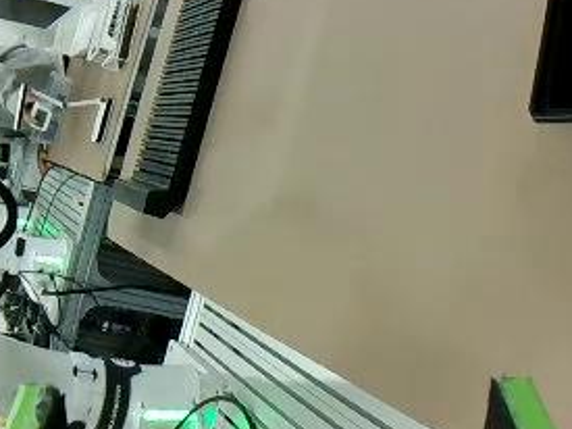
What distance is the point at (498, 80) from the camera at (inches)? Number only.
18.5

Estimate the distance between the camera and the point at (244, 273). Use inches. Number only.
28.7

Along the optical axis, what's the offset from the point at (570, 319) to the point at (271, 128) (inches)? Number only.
14.8

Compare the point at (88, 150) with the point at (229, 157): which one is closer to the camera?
point at (229, 157)

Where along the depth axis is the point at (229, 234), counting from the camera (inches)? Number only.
30.9

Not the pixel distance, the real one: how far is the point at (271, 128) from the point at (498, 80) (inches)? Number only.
12.6

